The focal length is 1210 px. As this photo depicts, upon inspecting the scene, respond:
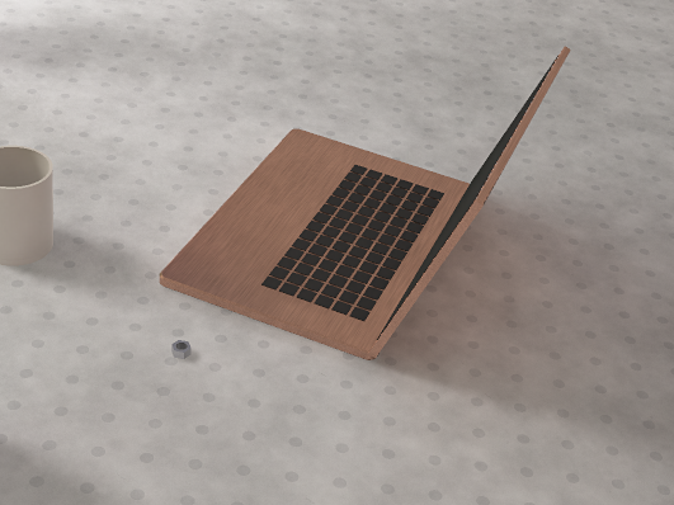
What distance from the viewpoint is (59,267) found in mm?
1205

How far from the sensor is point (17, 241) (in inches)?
46.50

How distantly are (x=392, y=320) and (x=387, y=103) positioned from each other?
0.52 meters

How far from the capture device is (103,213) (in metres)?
1.29

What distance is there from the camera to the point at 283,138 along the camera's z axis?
1.44 metres

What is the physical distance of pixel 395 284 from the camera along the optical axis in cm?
123.3

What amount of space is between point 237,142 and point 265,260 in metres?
0.25

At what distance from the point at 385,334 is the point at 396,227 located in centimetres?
21.7

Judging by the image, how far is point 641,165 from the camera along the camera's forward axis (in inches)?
59.80

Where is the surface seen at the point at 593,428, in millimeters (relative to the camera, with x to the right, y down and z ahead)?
(237, 162, 1117)

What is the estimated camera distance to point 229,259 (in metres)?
1.23

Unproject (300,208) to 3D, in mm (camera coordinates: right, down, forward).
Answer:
(-40, -48, 1321)

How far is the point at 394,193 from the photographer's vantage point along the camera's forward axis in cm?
136.9

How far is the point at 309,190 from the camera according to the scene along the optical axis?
1352mm

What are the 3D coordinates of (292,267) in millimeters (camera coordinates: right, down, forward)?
(-45, 15, 1233)

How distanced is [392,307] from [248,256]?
15.9cm
